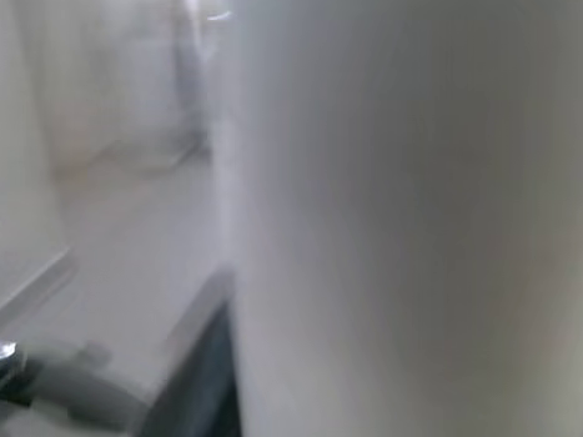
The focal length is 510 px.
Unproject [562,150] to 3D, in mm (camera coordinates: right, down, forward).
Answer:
(28, -7, 49)

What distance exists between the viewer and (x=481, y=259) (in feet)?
0.174

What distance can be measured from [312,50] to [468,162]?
19mm

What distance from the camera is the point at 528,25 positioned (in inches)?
1.77

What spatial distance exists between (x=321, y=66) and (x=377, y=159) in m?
0.011

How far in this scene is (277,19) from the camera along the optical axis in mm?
50

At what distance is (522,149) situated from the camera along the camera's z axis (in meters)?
0.049

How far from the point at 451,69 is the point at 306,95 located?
14mm

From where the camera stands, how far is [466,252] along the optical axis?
2.08 inches

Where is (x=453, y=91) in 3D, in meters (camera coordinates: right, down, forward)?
(0.016, -0.012, 0.048)

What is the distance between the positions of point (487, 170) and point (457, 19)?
0.015 m

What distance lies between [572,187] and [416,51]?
0.022 metres

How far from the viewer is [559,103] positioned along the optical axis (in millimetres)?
48

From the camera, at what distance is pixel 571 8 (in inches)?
1.76

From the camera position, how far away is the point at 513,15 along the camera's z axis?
0.045 metres

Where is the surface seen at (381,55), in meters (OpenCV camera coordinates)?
(0.009, -0.015, 0.048)

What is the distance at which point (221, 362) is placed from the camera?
0.063 metres
